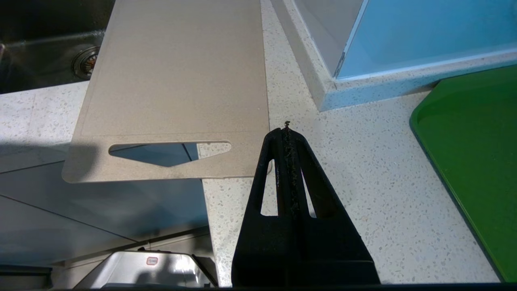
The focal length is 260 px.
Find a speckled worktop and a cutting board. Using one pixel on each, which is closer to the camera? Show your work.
Speckled worktop: pixel (355, 173), depth ≈ 32.2 cm
Cutting board: pixel (178, 77), depth ≈ 37.4 cm
Depths: 32.2 < 37.4
Answer: speckled worktop
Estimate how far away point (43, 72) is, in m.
0.63
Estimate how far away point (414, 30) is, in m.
0.28
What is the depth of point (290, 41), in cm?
40.5
